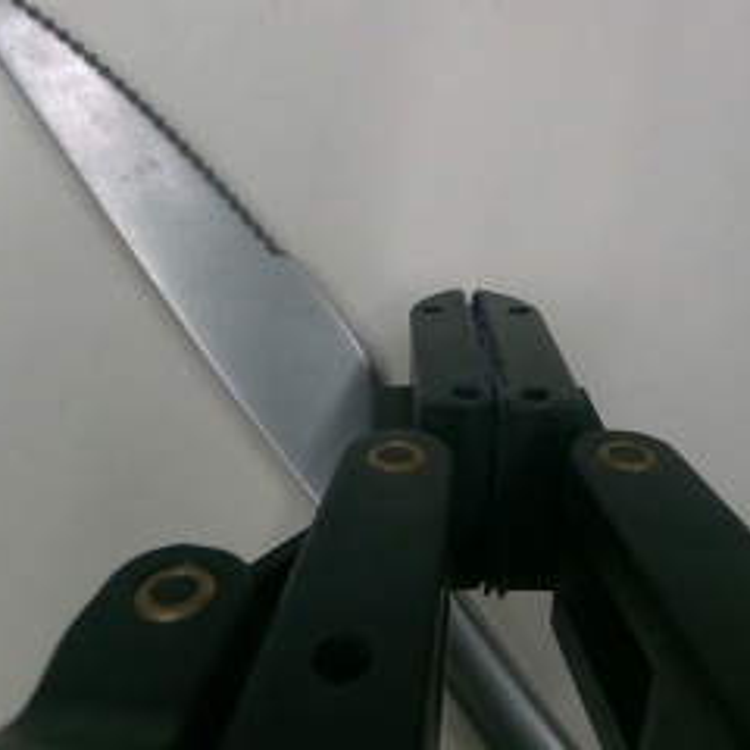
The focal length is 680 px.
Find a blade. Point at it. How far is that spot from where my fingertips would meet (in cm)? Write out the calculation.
Where the fingertips would meet: pixel (482, 387), depth: about 11.2 cm
Blade: pixel (214, 295), depth: about 10.4 cm
Ahead = object depth - fingertip depth = 10.4 - 11.2 = -0.8 cm
Right of the fingertips: about -4.2 cm
Down from the fingertips: about -1.4 cm
Straight-line distance = sqrt(ahead^2 + right^2 + down^2) = sqrt((-0.8)^2 + (-4.2)^2 + (-1.4)^2) = 4.5 cm
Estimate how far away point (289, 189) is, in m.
0.117
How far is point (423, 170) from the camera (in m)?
0.119
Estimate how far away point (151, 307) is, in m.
0.112
